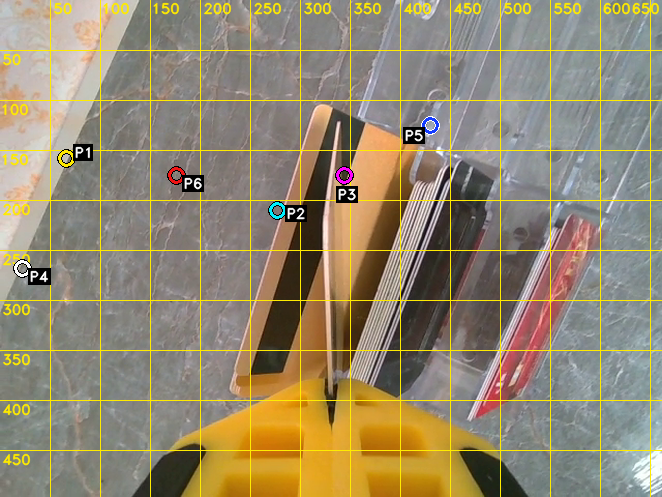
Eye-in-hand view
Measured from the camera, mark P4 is 13.0 inches away.
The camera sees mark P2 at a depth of 9.7 inches.
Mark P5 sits 8.4 inches from the camera.
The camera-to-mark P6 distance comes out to 10.6 inches.
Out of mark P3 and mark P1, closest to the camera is mark P3.
